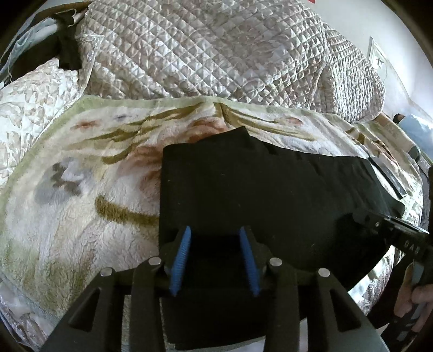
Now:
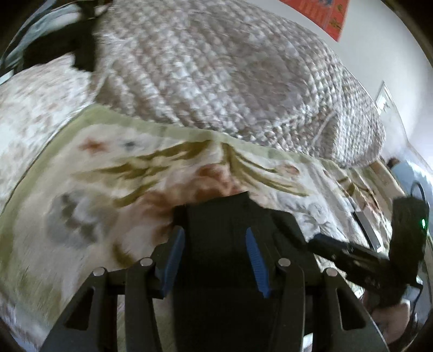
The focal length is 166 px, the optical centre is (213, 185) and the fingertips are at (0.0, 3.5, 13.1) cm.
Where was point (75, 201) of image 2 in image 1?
[64, 166]
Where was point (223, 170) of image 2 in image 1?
[218, 120]
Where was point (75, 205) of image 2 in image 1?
[64, 169]
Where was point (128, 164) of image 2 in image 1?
[119, 130]
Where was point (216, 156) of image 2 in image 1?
[210, 111]
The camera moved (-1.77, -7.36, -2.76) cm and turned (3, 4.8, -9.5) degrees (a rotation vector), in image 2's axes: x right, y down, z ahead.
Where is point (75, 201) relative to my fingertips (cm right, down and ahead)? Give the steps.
Same point in image 1: (64, 166)
Lens distortion: too large to triangulate
Depth by eye ≈ 16.8 cm
Right of the camera ≈ -19.0 cm
Down from the camera ≈ 2.1 cm
From the fingertips = (right, down, depth) - fingertips = (-19.0, 2.1, 16.8) - (0.0, 3.5, 13.1) = (-19.0, -1.4, 3.7) cm
If I closed now, would that point be between the fingertips? no
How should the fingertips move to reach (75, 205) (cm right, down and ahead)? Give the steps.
Same point in image 1: (64, 169)
Lens distortion: too large to triangulate
Depth by eye ≈ 16.5 cm
Right of the camera ≈ -18.5 cm
Down from the camera ≈ 2.6 cm
From the fingertips = (right, down, depth) - fingertips = (-18.5, 2.6, 16.5) - (0.0, 3.5, 13.1) = (-18.5, -0.9, 3.4) cm
If I closed now, would that point be between the fingertips? no
